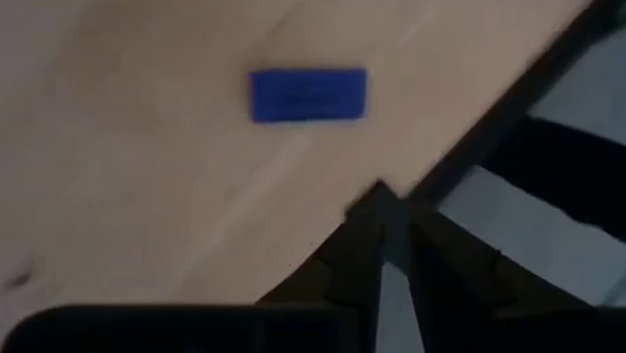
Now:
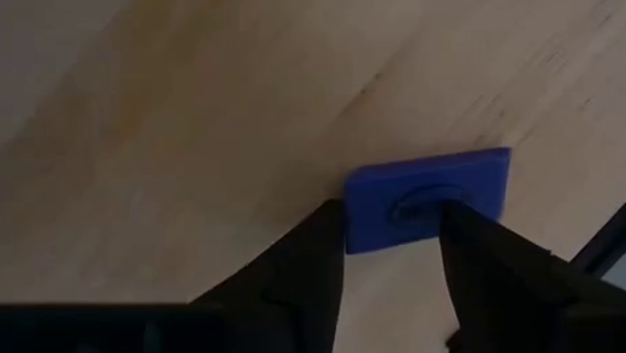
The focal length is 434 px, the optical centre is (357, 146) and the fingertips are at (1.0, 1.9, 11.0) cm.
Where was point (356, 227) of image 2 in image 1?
[260, 104]
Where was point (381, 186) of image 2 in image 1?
[278, 82]
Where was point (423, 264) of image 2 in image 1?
[321, 143]
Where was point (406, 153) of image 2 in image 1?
[295, 64]
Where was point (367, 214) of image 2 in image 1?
[270, 98]
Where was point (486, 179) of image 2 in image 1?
[351, 87]
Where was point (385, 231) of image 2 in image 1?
[280, 110]
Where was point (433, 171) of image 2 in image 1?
[313, 78]
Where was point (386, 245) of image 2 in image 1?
[281, 119]
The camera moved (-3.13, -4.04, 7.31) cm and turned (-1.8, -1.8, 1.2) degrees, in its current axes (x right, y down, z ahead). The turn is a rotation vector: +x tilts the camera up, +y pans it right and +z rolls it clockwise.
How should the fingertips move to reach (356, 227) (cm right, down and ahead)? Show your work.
In image 1: (260, 104)
Lens distortion: small
Without the rotation = (260, 104) rotated by (1.8, 1.8, -1.2) degrees = (273, 92)
Disparity in y = 92 - 227 = -135 px
Pixels from centre = 92 - 146 = -54 px
Depth = (focal length × move down - pixels from centre × move ahead) / disparity = (434 × (-4.04) - (-54) × 7.31) / (-135) = (-1753.36 - (-394.74)) / (-135) = -1358.62 / (-135) = 10.1 cm
Right of the camera = (x - centre x) × depth / focal length = (356 - 357) × 10.1 / 434 = 0.0 cm
Down from the camera = (y - centre y) × depth / focal length = (227 - 146) × 10.1 / 434 = 1.9 cm
Offset = (right, down, depth) - fingertips = (0.0, 1.9, 10.1) - (1.0, 1.9, 11.0) = (-1.0, 0.0, -0.9) cm
Between the fingers? yes
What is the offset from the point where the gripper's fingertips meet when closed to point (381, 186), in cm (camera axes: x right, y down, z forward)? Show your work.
In image 1: (278, 82)
Lens distortion: small
Without the rotation = (278, 82) rotated by (1.8, 1.8, -1.2) degrees = (290, 70)
Disparity in y = 70 - 186 = -116 px
Pixels from centre = 70 - 146 = -76 px
Depth = (focal length × move down - pixels from centre × move ahead) / disparity = (434 × (-4.04) - (-76) × 7.31) / (-116) = (-1753.36 - (-555.56)) / (-116) = -1197.8 / (-116) = 10.3 cm
Right of the camera = (x - centre x) × depth / focal length = (381 - 357) × 10.3 / 434 = 0.6 cm
Down from the camera = (y - centre y) × depth / focal length = (186 - 146) × 10.3 / 434 = 0.9 cm
Offset = (right, down, depth) - fingertips = (0.6, 0.9, 10.3) - (1.0, 1.9, 11.0) = (-0.4, -1.0, -0.7) cm
Between the fingers? maybe
